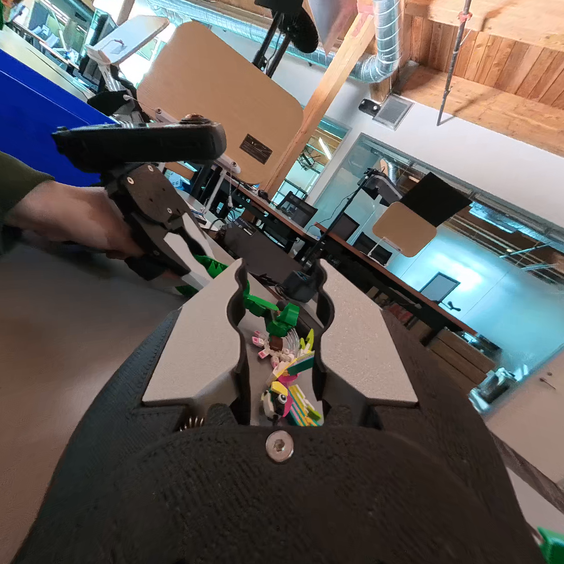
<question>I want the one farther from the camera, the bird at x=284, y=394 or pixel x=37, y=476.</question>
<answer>Comparing how far the bird at x=284, y=394 and pixel x=37, y=476 are from the camera, the farther is the bird at x=284, y=394.</answer>
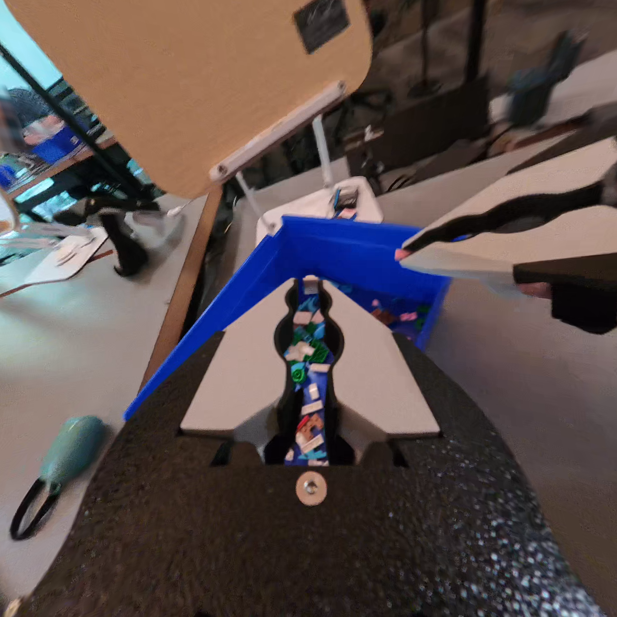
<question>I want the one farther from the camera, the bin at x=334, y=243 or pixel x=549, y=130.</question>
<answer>Comparing how far the bin at x=334, y=243 and pixel x=549, y=130 are from the camera, the farther is pixel x=549, y=130.</answer>
